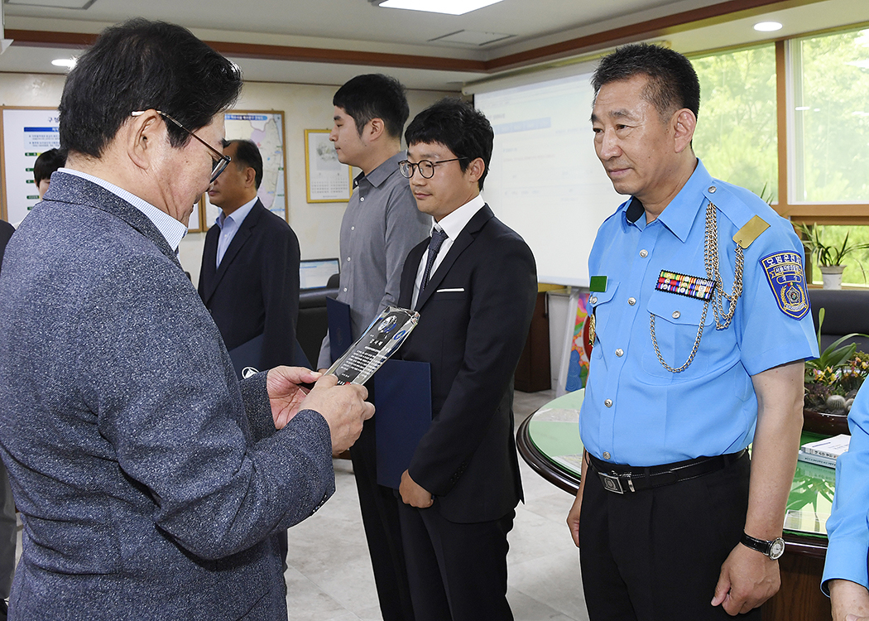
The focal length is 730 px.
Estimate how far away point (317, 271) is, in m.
6.957
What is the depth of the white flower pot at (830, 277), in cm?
477.3
